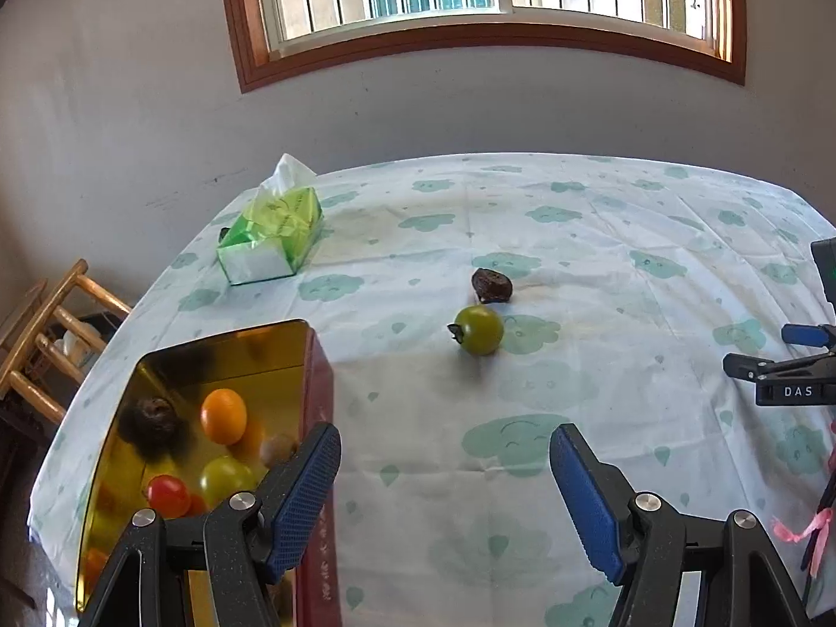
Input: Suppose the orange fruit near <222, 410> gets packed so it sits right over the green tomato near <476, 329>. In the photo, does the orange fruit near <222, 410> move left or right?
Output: right
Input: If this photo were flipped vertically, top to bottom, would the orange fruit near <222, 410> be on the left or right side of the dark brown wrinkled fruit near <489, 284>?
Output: left
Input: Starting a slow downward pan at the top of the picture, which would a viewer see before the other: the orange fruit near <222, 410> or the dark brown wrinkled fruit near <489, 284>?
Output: the dark brown wrinkled fruit
